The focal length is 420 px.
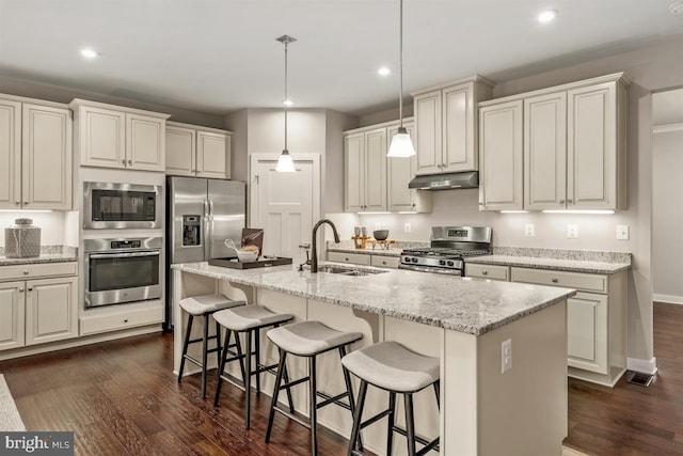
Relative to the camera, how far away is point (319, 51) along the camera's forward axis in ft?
11.7

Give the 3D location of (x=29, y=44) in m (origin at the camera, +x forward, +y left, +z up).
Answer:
(3.41, 2.55, 1.50)

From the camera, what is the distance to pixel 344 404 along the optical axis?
2178 millimetres

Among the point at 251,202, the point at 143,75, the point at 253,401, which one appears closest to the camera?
the point at 253,401

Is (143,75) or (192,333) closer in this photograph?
(192,333)

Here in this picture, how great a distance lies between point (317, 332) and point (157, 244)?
307 centimetres

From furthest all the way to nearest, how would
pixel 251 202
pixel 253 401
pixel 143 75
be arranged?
pixel 251 202 > pixel 143 75 > pixel 253 401

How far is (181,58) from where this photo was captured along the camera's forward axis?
373 cm

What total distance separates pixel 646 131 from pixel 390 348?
9.93 ft

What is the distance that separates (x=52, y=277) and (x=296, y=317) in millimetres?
2774

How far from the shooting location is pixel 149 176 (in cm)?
467

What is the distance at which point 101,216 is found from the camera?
4277 mm

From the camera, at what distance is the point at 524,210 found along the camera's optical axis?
3875mm

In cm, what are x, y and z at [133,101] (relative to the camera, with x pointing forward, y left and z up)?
(500, 249, 151)

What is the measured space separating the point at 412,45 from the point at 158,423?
10.9 ft

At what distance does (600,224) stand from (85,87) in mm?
5284

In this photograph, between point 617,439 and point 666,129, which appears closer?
point 617,439

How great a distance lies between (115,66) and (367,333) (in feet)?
11.4

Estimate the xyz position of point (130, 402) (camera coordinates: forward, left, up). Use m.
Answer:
(2.88, 1.46, -1.20)

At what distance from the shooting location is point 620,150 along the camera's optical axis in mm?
3396

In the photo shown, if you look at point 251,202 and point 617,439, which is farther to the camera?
point 251,202

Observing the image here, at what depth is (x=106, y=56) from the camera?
3.66m

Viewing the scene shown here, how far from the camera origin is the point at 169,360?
148 inches
